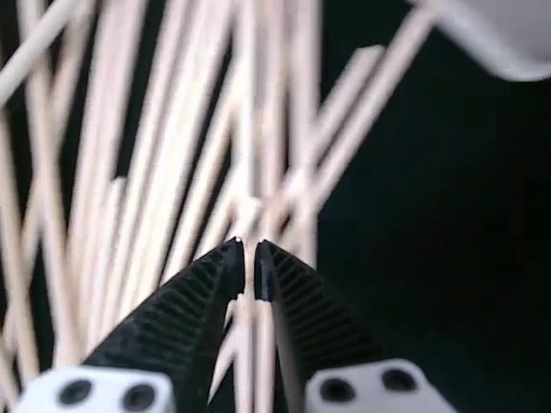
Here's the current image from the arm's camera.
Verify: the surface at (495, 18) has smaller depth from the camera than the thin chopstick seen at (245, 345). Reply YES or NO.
YES.
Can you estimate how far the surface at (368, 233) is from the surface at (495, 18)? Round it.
About 8 centimetres.
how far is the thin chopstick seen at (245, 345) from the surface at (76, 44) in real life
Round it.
About 13 centimetres.
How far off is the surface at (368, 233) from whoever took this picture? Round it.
About 15 centimetres.
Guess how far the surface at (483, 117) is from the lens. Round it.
About 14 centimetres.
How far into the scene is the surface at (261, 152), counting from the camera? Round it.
About 15 centimetres.
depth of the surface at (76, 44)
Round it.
About 14 centimetres.
